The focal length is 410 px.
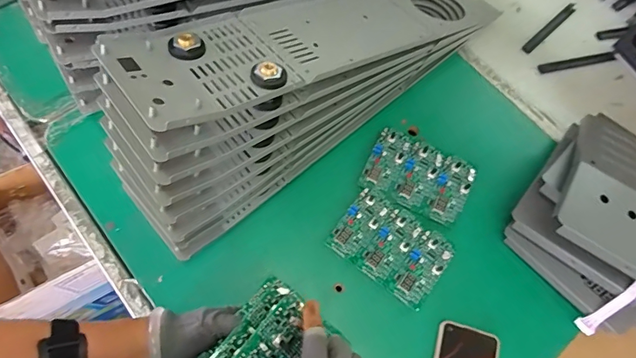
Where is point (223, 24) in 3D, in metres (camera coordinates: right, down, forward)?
(-0.111, -0.181, 0.477)

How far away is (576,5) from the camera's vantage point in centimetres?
73.2

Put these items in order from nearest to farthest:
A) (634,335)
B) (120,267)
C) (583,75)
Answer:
(120,267)
(634,335)
(583,75)

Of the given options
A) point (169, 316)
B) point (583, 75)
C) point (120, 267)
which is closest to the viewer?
point (169, 316)

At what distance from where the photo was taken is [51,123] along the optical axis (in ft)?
1.926

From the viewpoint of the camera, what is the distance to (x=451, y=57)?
0.664 m

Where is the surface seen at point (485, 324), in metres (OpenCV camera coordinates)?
(0.221, 0.191, 0.534)

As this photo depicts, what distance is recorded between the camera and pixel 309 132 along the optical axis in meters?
0.504

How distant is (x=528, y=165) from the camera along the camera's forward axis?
62.2 centimetres

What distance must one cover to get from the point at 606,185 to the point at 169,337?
514mm

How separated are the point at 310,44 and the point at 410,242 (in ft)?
0.931

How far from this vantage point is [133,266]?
525 mm

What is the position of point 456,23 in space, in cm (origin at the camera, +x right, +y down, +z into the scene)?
(20.4, -22.9, 59.9)

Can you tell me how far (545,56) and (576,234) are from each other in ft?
1.210

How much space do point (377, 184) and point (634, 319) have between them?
35.1 cm

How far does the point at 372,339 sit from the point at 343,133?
0.917 feet

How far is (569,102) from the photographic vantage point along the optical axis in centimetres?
65.5

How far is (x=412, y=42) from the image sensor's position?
0.532 metres

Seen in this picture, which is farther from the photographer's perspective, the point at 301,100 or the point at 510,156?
the point at 510,156

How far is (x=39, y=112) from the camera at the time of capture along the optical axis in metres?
0.591

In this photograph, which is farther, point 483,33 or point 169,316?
point 483,33

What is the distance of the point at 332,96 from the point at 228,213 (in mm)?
191

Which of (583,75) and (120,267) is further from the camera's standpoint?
(583,75)
